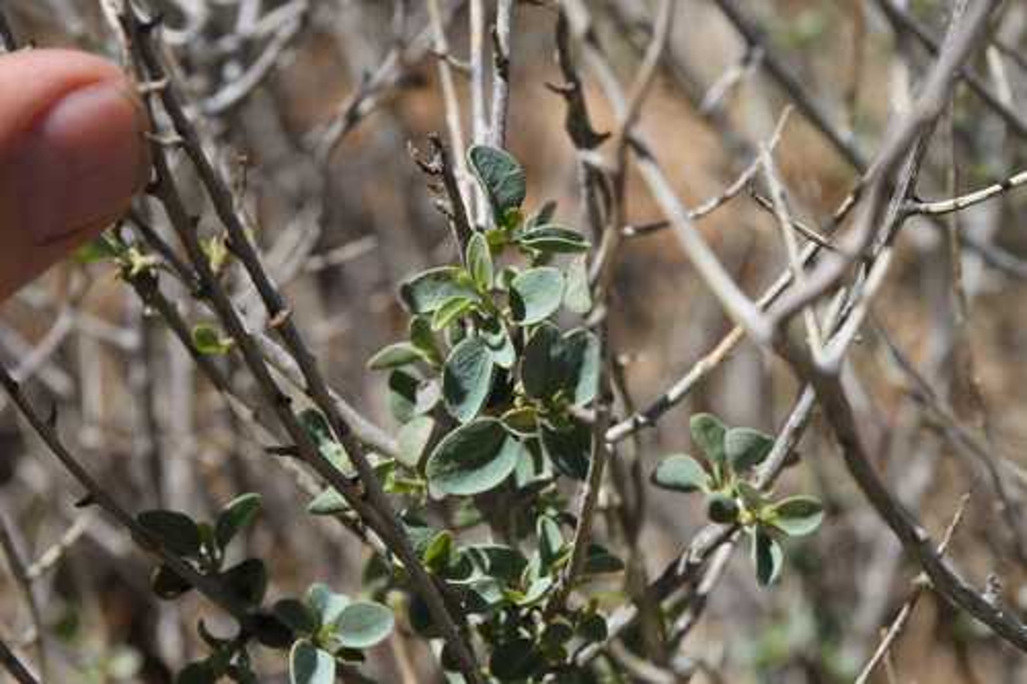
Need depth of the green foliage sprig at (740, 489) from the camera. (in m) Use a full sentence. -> The green foliage sprig at (740, 489) is at a depth of 0.25 metres.
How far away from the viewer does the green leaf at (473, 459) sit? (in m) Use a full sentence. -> Relative to the camera, the green leaf at (473, 459) sits at a depth of 0.25 metres.
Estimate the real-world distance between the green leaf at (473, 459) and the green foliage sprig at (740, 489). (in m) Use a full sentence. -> The distance of the green leaf at (473, 459) from the green foliage sprig at (740, 489) is about 0.03 metres.
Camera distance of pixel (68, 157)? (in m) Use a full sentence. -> The camera sees pixel (68, 157) at a depth of 0.23 metres.
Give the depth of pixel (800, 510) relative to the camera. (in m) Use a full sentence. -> Pixel (800, 510) lies at roughly 0.25 metres from the camera.
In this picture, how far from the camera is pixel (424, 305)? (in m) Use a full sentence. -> The depth of pixel (424, 305) is 0.25 metres.
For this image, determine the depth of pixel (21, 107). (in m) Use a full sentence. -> From the lens, pixel (21, 107) is about 0.23 metres away.
